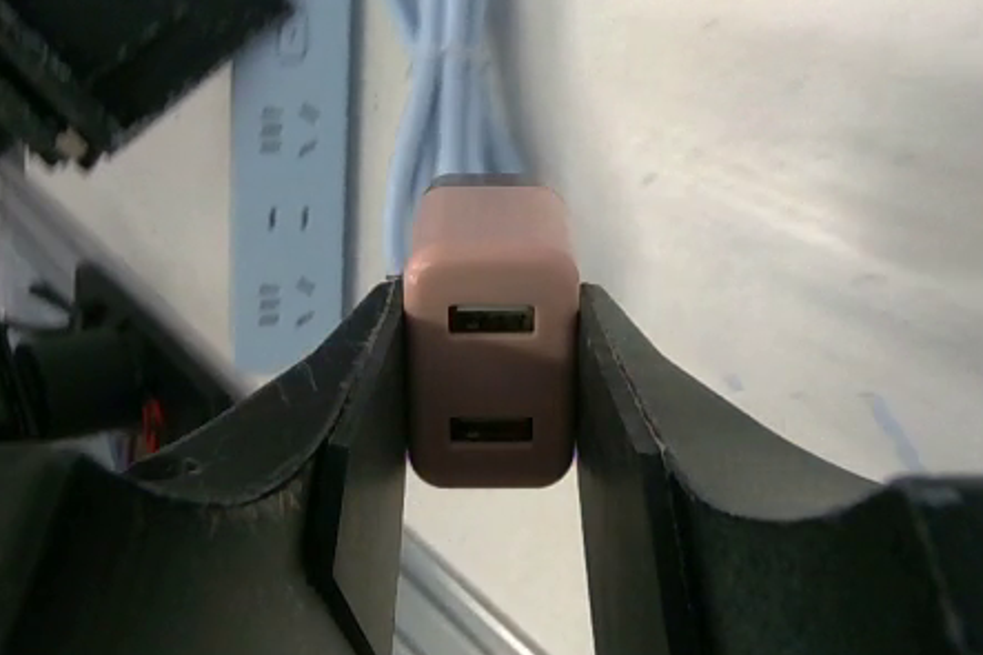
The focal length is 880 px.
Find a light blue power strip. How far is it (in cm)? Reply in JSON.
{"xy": [294, 74], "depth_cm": 33.4}
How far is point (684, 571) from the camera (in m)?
0.032
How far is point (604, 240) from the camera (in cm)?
26.5
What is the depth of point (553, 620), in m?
0.058
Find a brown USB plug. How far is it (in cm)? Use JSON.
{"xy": [491, 274], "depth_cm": 12.1}
